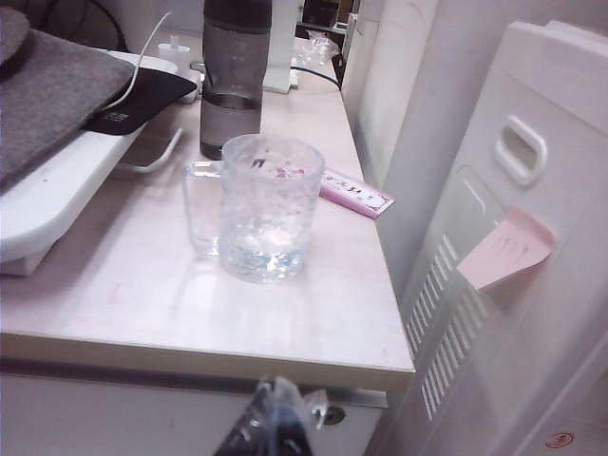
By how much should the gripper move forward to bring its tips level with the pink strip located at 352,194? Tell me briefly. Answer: The pink strip located at 352,194 is 378 millimetres ahead.
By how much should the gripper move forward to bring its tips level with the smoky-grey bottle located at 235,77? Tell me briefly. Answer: The smoky-grey bottle located at 235,77 is 422 millimetres ahead.
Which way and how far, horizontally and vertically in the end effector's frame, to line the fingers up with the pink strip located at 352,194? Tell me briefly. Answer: Shift 52 millimetres right and 121 millimetres down.
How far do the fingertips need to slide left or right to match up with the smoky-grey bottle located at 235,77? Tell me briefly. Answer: It's 78 millimetres left.
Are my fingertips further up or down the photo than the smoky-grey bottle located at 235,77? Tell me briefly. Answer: The fingertips are further down in the photo.
